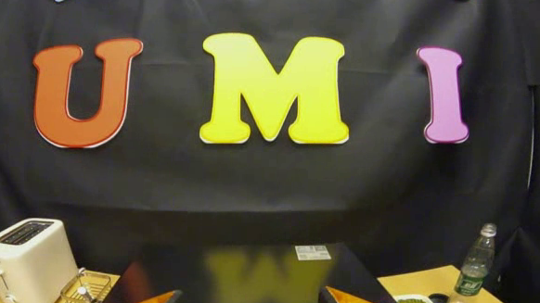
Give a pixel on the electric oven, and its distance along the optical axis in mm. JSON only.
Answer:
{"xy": [248, 280], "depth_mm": 304}

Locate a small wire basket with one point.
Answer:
(87, 294)

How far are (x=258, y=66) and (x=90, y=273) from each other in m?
0.682

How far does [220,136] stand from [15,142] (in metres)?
0.549

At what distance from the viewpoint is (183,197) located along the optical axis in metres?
0.618

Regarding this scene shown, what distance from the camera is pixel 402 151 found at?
0.671 m

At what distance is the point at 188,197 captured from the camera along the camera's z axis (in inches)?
24.38

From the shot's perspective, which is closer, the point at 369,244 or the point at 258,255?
the point at 258,255

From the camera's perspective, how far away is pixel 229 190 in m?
0.631

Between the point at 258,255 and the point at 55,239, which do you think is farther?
the point at 55,239

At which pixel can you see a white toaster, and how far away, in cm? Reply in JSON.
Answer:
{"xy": [27, 262], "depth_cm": 35.1}

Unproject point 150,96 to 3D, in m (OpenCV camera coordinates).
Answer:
(-0.265, -0.142, 0.617)

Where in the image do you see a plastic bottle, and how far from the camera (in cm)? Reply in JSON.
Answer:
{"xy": [476, 260], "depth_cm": 39.0}

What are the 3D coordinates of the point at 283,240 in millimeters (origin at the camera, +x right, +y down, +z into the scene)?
(32, 228, 642)

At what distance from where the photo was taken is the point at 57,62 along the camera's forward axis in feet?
1.878

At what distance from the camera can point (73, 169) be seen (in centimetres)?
58.4

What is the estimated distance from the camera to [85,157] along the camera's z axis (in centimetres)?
58.9

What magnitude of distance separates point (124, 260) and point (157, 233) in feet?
0.422

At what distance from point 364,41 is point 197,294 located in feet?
2.325

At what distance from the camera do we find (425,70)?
0.671 m

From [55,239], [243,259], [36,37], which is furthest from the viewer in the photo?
[36,37]
